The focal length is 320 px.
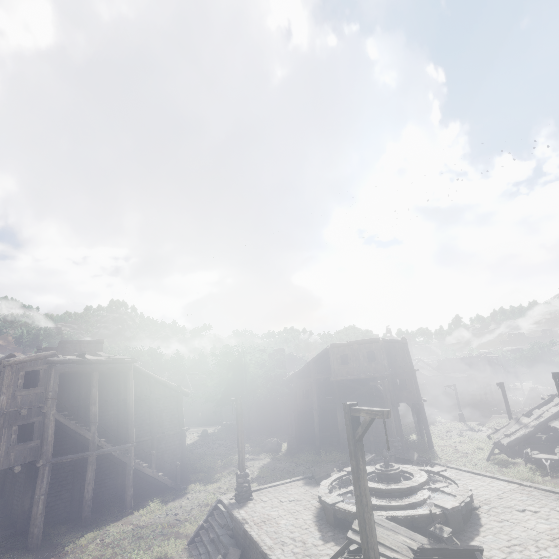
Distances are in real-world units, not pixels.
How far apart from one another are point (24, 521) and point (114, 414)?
267 inches

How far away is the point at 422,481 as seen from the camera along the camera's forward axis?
1238 cm

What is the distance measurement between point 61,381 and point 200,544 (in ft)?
45.0

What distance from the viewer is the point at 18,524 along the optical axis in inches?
691

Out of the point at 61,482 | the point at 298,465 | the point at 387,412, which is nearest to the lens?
the point at 387,412

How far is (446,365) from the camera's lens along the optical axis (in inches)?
2689

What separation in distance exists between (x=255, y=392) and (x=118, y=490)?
18.3 m

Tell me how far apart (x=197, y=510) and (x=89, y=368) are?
10916mm

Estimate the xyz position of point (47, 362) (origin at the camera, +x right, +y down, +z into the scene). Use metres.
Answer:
(-13.47, 4.96, 18.77)

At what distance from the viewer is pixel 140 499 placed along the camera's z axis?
21549 mm

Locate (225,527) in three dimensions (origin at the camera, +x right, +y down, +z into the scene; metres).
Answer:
(-2.37, 11.08, 13.87)

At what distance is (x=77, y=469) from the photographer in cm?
2005

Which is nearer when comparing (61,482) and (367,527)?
(367,527)

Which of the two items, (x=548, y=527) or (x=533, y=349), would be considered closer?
(x=548, y=527)

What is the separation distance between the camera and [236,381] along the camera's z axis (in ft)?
124

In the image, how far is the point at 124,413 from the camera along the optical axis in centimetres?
2320

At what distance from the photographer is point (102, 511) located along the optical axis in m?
19.3

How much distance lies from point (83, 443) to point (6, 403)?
5.59m

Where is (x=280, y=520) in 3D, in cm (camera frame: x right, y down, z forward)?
(6, 995, 1277)

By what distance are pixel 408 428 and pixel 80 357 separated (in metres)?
35.5

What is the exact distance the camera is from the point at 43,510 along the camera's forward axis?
16.8m

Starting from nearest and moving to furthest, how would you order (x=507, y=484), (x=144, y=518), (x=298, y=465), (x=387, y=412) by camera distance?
(x=387, y=412), (x=507, y=484), (x=144, y=518), (x=298, y=465)
